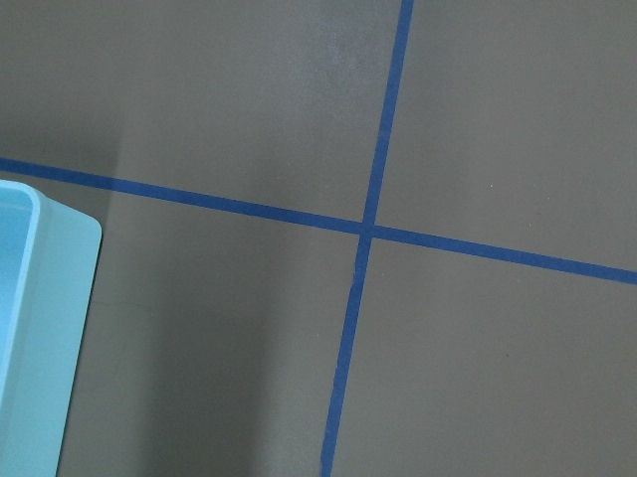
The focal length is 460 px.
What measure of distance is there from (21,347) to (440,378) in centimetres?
28.6

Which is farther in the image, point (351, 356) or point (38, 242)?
point (351, 356)

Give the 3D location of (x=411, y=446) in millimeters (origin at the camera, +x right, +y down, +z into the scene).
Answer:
(71, 162, 353)

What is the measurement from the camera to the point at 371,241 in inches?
14.31

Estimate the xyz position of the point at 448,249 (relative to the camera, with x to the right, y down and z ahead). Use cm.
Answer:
(10.3, 1.0, 36.3)

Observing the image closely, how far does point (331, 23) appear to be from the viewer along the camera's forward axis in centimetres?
37.5

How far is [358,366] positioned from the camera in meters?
0.36

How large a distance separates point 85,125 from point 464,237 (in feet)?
1.04

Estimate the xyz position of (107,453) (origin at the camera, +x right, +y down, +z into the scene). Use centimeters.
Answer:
(-16.2, 16.7, 35.2)

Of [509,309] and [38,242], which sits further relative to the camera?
[509,309]

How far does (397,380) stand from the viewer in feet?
1.17

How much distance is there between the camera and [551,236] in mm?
365

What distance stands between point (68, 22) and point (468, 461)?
474 millimetres

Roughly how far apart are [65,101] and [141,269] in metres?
0.15

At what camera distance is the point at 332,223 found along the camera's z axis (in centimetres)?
36.4

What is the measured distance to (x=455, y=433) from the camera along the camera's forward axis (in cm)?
35.4

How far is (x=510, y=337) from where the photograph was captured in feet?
1.18

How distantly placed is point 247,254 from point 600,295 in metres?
0.28

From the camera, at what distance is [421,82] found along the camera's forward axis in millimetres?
373

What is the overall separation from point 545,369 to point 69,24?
0.47 meters
